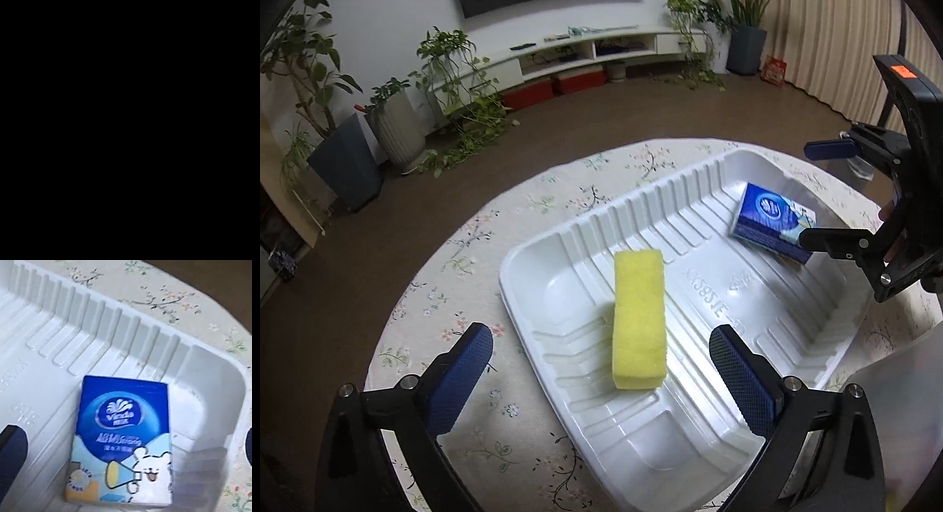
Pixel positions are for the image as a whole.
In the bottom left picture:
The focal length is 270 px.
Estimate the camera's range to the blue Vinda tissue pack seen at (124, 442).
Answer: 12.9 cm
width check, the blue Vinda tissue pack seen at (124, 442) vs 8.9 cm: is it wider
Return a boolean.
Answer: False
